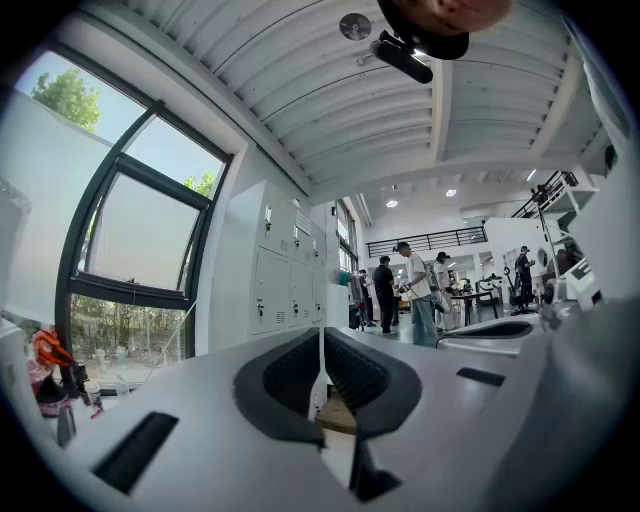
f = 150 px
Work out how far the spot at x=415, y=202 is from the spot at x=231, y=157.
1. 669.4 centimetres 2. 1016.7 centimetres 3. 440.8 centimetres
1
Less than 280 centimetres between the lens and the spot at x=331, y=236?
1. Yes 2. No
1
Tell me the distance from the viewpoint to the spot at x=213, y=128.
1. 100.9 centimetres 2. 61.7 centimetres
1
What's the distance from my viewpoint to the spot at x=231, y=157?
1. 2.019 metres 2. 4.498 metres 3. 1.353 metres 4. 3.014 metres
3
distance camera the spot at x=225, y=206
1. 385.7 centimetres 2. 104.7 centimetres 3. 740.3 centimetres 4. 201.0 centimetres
2
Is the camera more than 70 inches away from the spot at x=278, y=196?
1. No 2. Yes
1
